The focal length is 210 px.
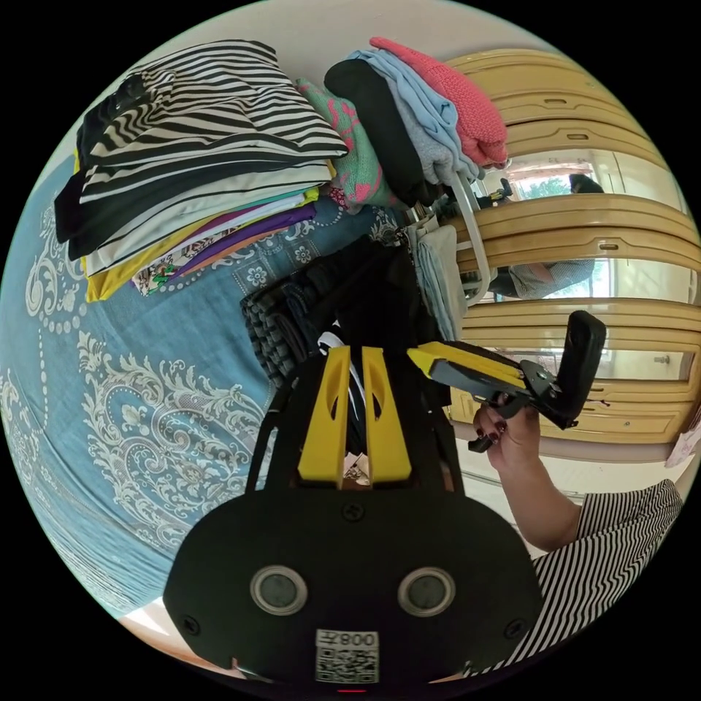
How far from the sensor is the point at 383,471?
2.49 inches

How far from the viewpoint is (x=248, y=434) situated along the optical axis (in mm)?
368

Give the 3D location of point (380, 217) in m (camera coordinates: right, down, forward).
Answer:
(0.087, -0.431, 0.548)

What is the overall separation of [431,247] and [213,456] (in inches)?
24.39

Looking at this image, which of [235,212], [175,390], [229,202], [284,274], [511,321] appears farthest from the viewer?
[511,321]

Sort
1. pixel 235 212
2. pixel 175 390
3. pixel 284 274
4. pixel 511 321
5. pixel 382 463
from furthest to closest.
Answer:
pixel 511 321 → pixel 284 274 → pixel 175 390 → pixel 235 212 → pixel 382 463

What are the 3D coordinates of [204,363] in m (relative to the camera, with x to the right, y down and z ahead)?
(-0.265, 0.012, 0.312)

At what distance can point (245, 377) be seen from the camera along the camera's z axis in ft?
1.184

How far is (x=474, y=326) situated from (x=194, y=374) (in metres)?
0.899

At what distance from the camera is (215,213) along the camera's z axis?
157mm

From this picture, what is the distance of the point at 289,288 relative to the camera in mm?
277

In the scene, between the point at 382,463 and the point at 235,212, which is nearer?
the point at 382,463

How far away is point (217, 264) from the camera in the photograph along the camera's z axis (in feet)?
0.996

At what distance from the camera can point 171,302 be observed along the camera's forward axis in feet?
0.868

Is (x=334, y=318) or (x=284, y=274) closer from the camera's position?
(x=334, y=318)

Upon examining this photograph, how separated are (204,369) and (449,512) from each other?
1.303 ft

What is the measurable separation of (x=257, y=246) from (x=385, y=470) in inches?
16.78

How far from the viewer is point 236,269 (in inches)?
12.86

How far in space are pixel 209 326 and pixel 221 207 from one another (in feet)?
0.724

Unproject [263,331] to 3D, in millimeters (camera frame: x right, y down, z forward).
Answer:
(-147, -42, 319)

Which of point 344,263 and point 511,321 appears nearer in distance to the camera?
point 344,263

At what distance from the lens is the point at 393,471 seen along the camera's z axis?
63 millimetres

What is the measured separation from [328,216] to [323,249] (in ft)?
0.324
